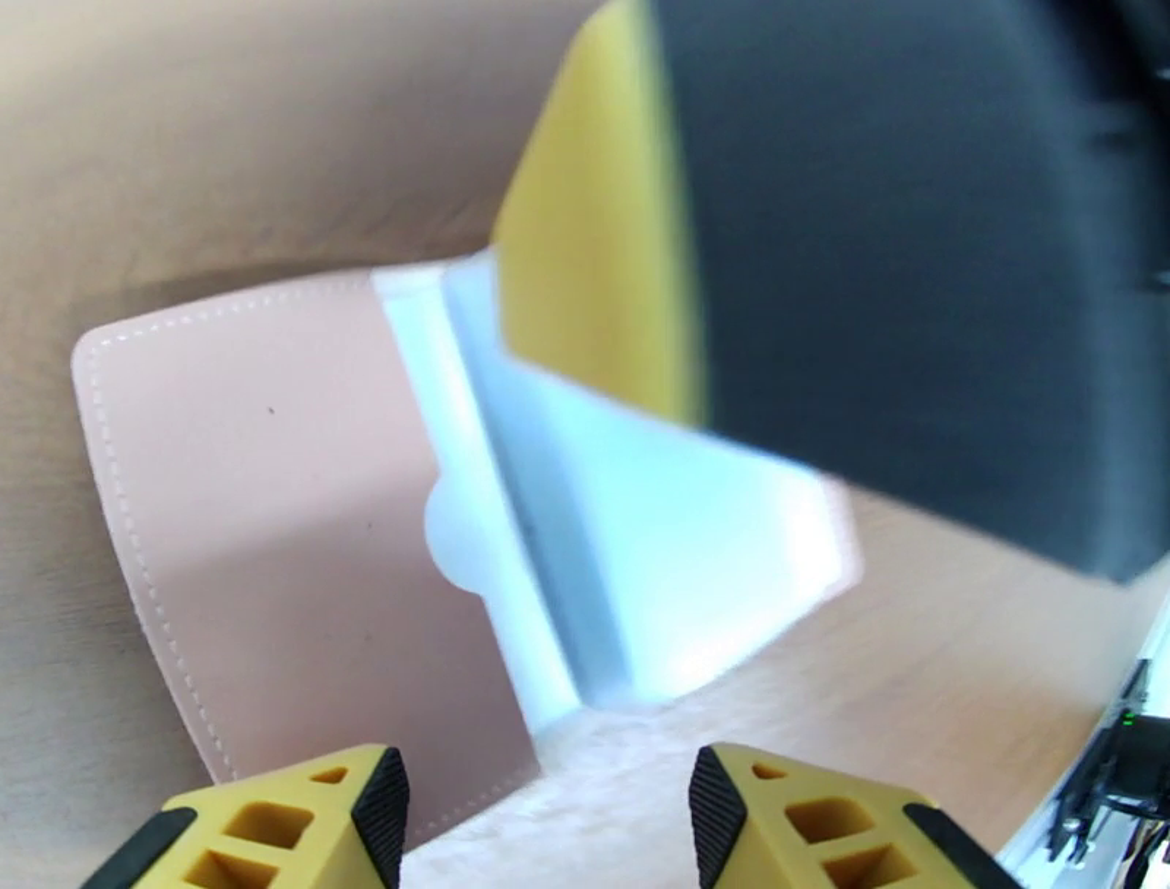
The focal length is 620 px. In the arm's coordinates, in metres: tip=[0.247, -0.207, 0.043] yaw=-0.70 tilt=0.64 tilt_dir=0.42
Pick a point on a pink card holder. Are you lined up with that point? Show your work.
Pink card holder: pixel (265, 470)
Spot straight below the gripper: (520, 706)
Offset right in the picture ≈ -0.051 m
Offset up in the picture ≈ 0.048 m
Picture right, in the arm's axes = (cos(yaw), sin(yaw)) = (cos(-0.70), sin(-0.70)) = (0.765, -0.644)
Picture up, in the arm's axes = (-sin(yaw), cos(yaw)) = (0.644, 0.765)
Move = offset right × picture right + offset up × picture up = -0.051 × (0.765, -0.644) + 0.048 × (0.644, 0.765) = (-0.008, 0.070) m
Target = tip + move = (0.247, -0.207) + (-0.008, 0.070) = (0.239, -0.137) m
Length of the move = √((-0.008)² + 0.070²) = 0.070 m
Lined up (within 0.02 m)? 0.070 ≥ 0.02, so no
